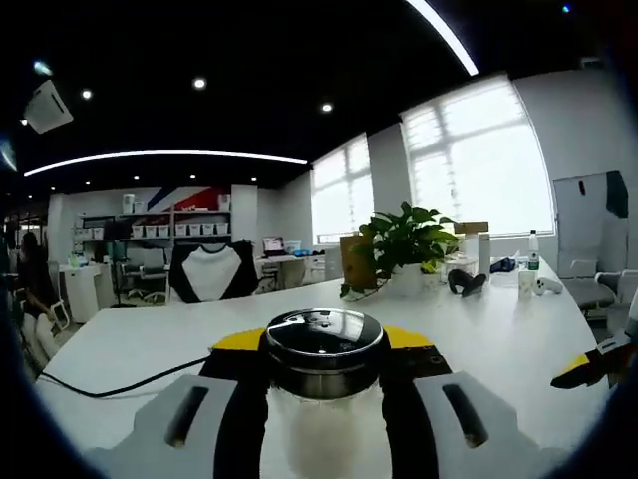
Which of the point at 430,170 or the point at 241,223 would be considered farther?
the point at 241,223

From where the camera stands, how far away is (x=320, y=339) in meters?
0.083

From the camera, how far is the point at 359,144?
315.5 cm

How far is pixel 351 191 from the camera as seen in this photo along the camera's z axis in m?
3.375

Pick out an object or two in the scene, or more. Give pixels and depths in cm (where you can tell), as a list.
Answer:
- potted plant (403, 245): 75.2 cm
- clear seasoning bottle (525, 285)
- round black lid (323, 339): 8.3 cm
- water bottle (533, 249)
- black cable (112, 392)

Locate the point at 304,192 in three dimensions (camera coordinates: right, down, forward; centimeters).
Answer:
(-46.5, -98.8, 452.0)

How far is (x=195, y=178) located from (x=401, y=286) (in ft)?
17.131

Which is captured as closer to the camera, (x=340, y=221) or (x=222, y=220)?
(x=340, y=221)

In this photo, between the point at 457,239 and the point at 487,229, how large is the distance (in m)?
1.070

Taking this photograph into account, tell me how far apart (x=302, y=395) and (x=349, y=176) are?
11.558ft

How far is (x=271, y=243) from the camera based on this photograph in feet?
10.398

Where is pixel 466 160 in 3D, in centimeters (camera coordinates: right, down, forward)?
(153.7, -84.2, 181.2)

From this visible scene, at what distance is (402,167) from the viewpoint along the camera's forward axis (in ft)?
8.157

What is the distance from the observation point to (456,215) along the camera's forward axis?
199.6 cm

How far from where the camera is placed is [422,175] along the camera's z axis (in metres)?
2.311

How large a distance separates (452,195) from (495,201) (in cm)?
53.6

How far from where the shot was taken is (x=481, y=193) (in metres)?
1.713

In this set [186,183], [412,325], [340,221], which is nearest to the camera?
[412,325]
